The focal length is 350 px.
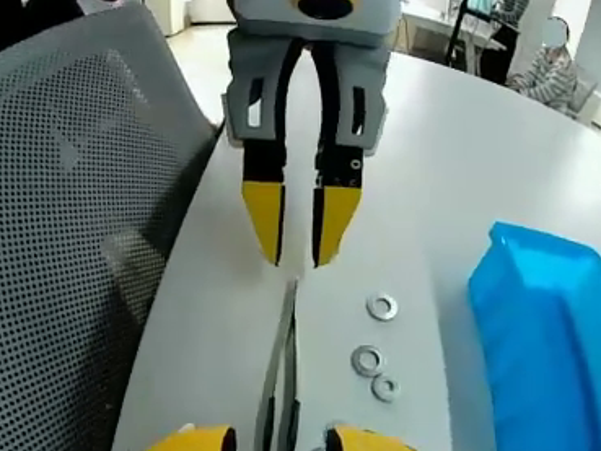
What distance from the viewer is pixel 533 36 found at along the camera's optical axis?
295.2 centimetres

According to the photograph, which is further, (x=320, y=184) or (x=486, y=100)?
(x=486, y=100)

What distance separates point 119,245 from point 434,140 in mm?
350

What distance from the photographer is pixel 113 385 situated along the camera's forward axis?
0.169 meters

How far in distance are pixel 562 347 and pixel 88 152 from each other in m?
0.359

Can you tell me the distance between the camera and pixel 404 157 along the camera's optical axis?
34.2 cm

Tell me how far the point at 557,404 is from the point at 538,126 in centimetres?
64.4

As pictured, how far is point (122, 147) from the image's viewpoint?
221mm

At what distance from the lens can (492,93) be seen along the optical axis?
25.01 inches

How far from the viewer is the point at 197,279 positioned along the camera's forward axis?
20.2 centimetres

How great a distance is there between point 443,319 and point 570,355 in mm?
117

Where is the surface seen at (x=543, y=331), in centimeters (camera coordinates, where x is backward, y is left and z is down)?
(-13.4, -12.1, 4.7)

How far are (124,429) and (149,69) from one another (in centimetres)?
26.2

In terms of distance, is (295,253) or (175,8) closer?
(295,253)

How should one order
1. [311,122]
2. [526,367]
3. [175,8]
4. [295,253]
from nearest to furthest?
[526,367] → [295,253] → [311,122] → [175,8]

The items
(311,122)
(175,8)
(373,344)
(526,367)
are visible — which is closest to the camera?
(526,367)

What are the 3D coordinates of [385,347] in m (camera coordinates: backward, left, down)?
(-0.182, -0.049, 0.068)

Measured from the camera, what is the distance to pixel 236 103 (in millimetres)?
169

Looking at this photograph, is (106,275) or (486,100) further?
(486,100)

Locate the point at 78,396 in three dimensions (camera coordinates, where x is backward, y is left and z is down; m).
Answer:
(-0.143, 0.122, 0.090)

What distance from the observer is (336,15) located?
0.131 metres

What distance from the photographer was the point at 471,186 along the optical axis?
0.323 metres

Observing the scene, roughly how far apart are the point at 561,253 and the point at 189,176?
1.013ft
